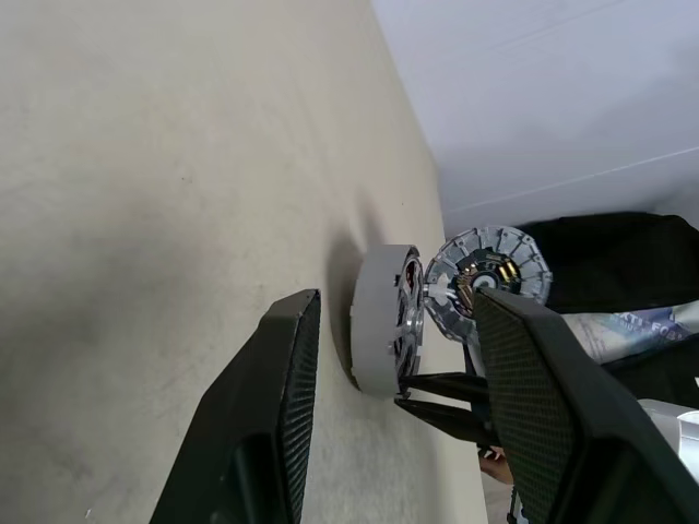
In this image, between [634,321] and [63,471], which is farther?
[634,321]

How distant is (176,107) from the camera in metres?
0.155

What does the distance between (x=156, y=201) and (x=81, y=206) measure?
0.088 feet

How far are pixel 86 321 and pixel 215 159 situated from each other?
0.284ft

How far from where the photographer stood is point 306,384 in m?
0.080

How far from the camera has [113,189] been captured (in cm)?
12.1

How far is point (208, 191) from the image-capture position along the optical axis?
0.161 metres

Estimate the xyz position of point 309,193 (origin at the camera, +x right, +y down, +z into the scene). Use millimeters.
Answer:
(-22, -42, 247)

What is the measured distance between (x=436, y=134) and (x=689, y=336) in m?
0.634

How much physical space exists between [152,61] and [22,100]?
56mm

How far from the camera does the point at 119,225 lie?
0.120 m

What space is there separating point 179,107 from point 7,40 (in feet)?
0.190

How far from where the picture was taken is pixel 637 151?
85.4 centimetres

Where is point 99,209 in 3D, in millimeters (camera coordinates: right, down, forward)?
(-67, -16, 115)

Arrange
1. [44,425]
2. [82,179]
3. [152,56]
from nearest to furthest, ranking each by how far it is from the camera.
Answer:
[44,425], [82,179], [152,56]

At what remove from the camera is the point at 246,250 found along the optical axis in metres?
0.175

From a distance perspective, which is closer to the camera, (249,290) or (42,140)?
(42,140)

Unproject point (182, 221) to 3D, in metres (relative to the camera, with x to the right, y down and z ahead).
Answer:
(-0.055, -0.015, 0.144)

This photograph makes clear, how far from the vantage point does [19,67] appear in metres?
0.104

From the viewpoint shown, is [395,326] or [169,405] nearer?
[169,405]

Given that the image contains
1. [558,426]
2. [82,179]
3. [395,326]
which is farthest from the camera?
[395,326]

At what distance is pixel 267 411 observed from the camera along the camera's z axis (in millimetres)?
63

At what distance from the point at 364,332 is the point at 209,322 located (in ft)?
0.343
